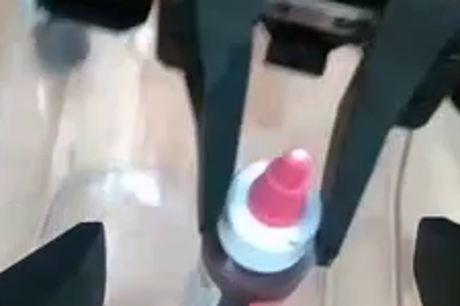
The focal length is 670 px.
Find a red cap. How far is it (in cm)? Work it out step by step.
Position in the image: (279, 192)
Endpoints: (252, 187), (309, 187)
Size in the image = 309 - 252 = 57 px
Real size ≈ 1.4 cm
Depth = focal length × real size / size in the image = 670 × 1.4 / 57 = 16.5 cm
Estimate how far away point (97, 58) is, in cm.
41.1
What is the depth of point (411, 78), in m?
0.179
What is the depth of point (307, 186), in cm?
16.0
